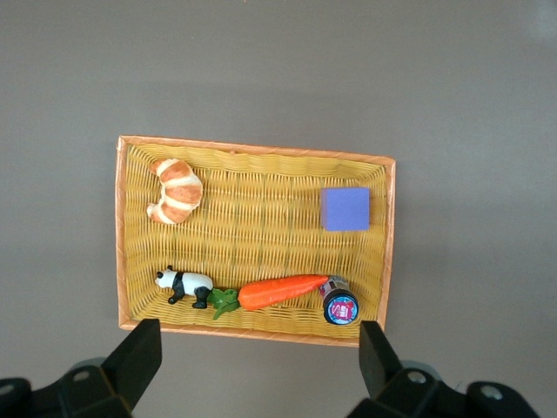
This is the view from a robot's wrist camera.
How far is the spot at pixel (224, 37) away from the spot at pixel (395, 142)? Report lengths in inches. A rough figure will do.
Roughly 12 in

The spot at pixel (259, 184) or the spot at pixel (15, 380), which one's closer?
The spot at pixel (15, 380)

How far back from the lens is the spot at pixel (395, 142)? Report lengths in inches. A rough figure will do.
Roughly 21 in

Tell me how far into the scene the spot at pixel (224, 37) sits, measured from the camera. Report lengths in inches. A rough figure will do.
Roughly 20 in

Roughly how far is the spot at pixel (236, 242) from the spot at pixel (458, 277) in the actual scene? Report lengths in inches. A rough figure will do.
Roughly 15 in

